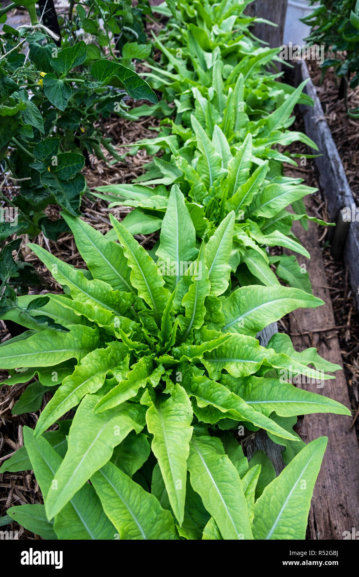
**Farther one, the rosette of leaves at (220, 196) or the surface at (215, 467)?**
The rosette of leaves at (220, 196).

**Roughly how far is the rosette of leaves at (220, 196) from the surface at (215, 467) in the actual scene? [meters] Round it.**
About 0.46 m.

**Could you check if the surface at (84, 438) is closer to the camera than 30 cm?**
No.

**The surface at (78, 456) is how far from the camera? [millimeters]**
About 614 mm.

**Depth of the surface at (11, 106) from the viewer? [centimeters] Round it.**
About 71 cm.

